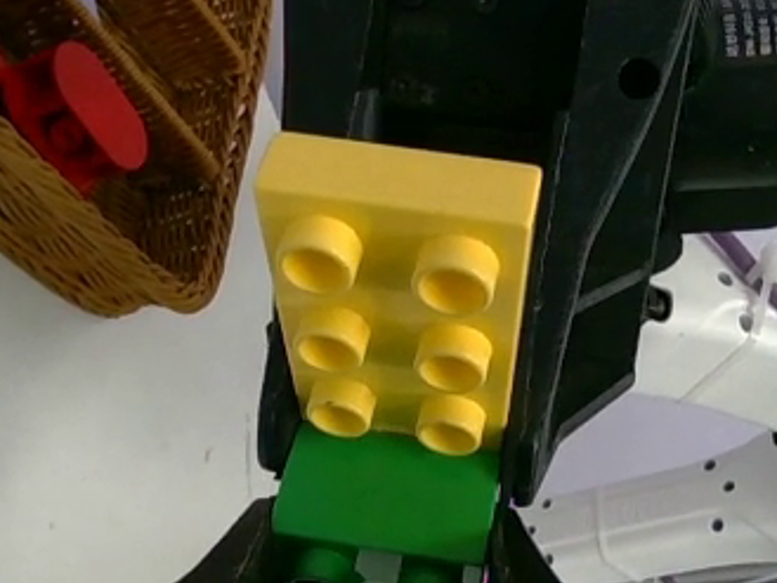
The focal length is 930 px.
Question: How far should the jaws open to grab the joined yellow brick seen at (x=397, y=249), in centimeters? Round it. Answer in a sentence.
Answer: The span of the joined yellow brick seen at (x=397, y=249) from edge to edge is 3 centimeters.

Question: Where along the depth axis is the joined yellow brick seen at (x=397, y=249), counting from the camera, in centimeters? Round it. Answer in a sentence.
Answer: The z-distance from the camera to the joined yellow brick seen at (x=397, y=249) is 10 centimeters.

